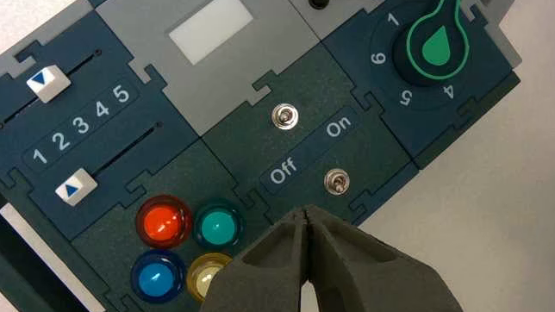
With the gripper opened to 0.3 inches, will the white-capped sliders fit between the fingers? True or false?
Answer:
false
